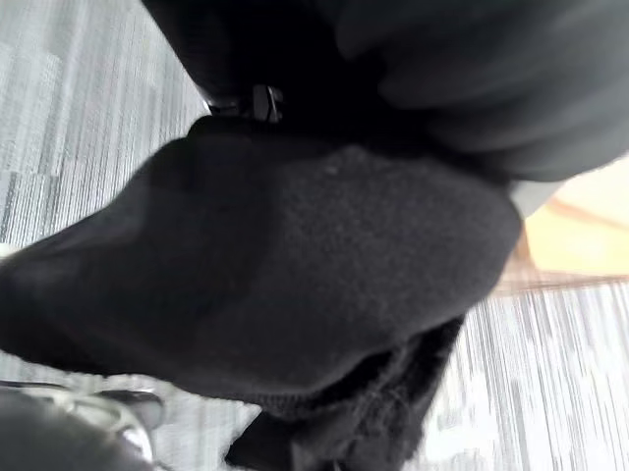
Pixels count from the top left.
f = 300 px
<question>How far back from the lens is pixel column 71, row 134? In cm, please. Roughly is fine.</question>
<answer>64 cm</answer>
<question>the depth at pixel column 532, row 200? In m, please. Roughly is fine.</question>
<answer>0.07 m</answer>
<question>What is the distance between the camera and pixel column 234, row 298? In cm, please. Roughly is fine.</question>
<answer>6 cm</answer>
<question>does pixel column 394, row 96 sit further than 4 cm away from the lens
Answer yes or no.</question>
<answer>Yes</answer>
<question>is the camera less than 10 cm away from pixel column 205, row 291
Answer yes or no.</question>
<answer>Yes</answer>
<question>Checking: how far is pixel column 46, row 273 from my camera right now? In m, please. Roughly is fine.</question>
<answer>0.07 m</answer>
